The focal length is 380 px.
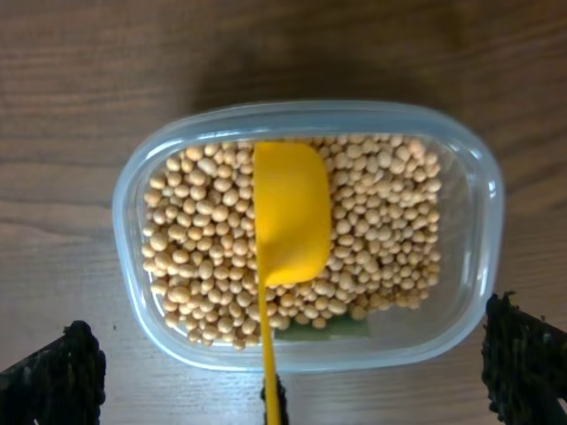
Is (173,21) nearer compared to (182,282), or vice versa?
(182,282)

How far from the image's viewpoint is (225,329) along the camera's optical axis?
0.18 m

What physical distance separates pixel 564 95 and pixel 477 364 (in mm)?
182

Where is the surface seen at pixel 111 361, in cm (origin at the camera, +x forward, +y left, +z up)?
(27.1, 12.3, -10.7)

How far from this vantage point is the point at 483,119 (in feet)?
0.70

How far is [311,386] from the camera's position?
0.28 meters

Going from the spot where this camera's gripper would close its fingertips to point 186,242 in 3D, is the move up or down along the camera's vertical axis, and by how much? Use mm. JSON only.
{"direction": "up", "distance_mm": 21}

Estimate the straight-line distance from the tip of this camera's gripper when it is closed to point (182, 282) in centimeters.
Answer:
9.0

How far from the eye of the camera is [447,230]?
0.18 meters

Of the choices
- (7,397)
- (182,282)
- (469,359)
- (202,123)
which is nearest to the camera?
(7,397)

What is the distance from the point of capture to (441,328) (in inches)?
6.97

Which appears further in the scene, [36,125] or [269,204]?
[36,125]

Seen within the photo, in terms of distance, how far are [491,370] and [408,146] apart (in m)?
0.11

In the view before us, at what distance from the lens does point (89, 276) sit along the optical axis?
9.76 inches

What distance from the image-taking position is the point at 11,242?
0.24m

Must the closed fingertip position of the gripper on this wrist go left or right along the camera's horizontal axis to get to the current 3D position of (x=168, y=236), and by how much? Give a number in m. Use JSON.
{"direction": "left", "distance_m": 0.050}

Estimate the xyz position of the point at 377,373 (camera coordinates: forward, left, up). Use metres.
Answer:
(0.273, -0.067, -0.115)

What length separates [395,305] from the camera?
0.20 m

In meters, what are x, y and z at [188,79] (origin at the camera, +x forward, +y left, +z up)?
(0.207, 0.052, 0.072)

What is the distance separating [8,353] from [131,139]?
187 mm

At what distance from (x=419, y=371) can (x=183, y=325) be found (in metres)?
0.18

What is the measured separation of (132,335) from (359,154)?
200 mm

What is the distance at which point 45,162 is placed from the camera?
22.2cm

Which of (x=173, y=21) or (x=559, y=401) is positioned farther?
(x=173, y=21)

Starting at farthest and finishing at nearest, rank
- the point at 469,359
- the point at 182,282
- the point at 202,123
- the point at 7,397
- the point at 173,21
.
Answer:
the point at 469,359 > the point at 173,21 > the point at 182,282 > the point at 202,123 > the point at 7,397

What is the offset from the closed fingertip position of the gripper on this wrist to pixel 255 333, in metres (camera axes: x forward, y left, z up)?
(0.090, 0.012, -0.024)

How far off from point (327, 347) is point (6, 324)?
0.23 metres
